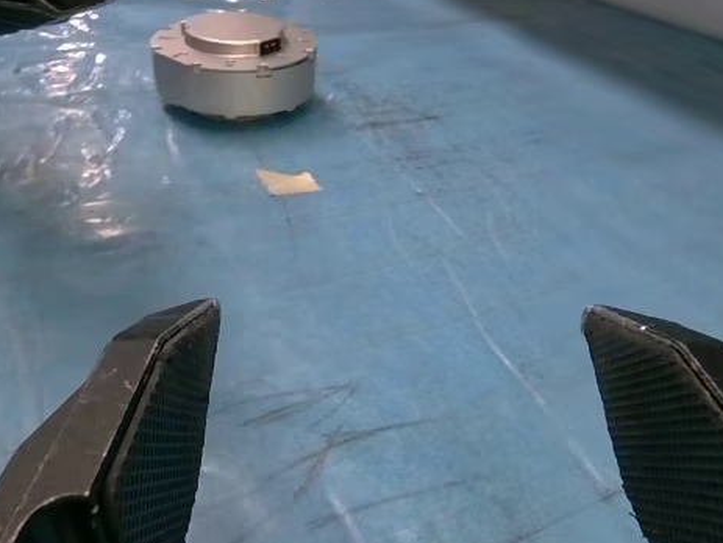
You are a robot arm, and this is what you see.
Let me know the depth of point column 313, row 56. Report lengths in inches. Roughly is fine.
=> Approximately 14 inches
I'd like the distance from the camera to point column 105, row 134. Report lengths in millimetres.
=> Approximately 331 millimetres
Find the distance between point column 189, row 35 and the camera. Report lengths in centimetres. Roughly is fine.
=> Approximately 33 centimetres
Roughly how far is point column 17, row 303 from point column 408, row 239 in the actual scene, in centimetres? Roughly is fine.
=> Approximately 16 centimetres
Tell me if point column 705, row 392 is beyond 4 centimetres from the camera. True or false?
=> True
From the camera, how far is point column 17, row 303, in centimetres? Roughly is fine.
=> Approximately 22 centimetres
